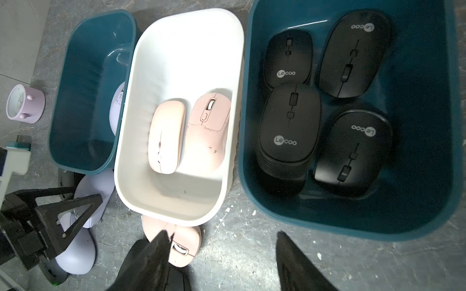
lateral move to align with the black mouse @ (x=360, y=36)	right by 14 cm
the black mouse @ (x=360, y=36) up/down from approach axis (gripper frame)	up by 11 cm
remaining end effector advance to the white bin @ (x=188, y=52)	22 cm
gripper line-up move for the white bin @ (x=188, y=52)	left by 6 cm and up by 9 cm
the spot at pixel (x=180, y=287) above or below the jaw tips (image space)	below
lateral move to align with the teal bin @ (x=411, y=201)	right by 16 cm
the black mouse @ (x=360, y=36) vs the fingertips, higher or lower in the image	higher
